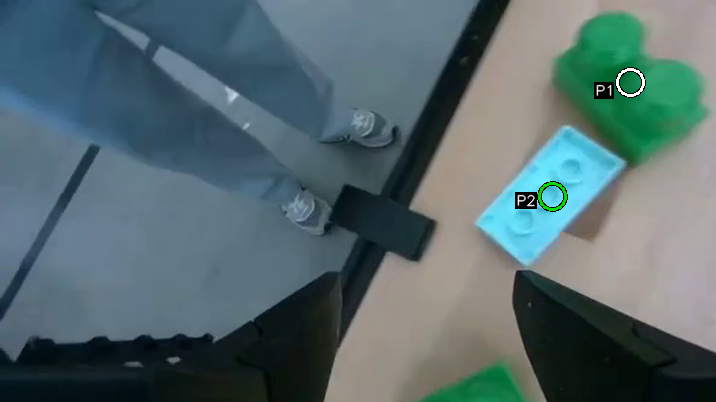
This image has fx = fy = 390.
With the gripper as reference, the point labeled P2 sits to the right.
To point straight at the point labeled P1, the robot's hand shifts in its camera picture up.
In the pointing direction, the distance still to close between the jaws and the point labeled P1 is 0.074 meters.
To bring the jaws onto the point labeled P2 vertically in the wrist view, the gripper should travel 0.003 meters up.
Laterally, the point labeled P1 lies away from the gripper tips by 0.089 meters right.
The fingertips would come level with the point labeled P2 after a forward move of 0.076 meters.
